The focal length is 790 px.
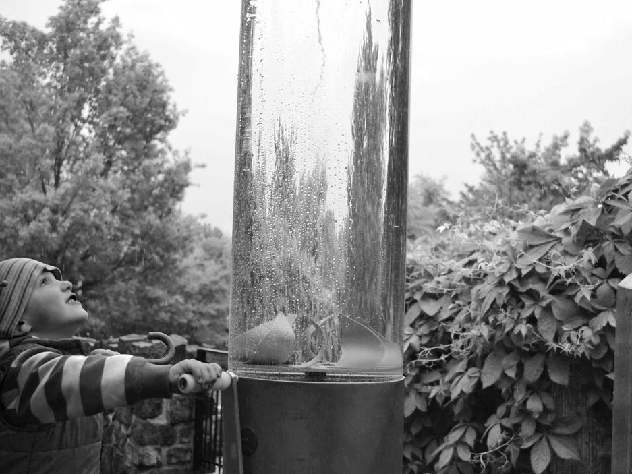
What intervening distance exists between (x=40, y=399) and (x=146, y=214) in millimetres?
24120

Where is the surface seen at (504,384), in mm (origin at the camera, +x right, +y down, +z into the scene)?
(764, 599, 3193)

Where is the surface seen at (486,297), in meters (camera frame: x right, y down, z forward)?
(0.71, 0.25, 3.25)

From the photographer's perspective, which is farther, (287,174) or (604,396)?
(604,396)

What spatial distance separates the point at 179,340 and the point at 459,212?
3.57 meters

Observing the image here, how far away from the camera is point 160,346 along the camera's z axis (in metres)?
7.44

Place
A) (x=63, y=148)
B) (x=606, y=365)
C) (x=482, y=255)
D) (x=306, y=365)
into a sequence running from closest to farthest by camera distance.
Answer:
1. (x=306, y=365)
2. (x=606, y=365)
3. (x=482, y=255)
4. (x=63, y=148)

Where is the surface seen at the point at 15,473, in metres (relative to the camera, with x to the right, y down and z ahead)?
(-0.81, 0.64, 2.16)

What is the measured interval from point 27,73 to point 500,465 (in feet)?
83.1

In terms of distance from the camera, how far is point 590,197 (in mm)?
3260

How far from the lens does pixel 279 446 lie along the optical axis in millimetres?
1769

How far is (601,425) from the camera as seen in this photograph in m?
3.03

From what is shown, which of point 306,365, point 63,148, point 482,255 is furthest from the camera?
point 63,148

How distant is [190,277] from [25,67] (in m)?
8.98

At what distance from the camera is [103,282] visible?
25.2 metres

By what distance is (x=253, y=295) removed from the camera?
2004mm

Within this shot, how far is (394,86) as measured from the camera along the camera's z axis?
2.05 m

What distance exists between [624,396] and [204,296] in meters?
28.1

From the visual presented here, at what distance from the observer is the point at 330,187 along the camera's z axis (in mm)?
1953

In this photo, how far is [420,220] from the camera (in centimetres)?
3984

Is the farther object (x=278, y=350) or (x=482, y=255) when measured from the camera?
(x=482, y=255)

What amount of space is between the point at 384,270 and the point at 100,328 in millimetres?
24308

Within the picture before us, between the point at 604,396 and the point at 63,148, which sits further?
the point at 63,148
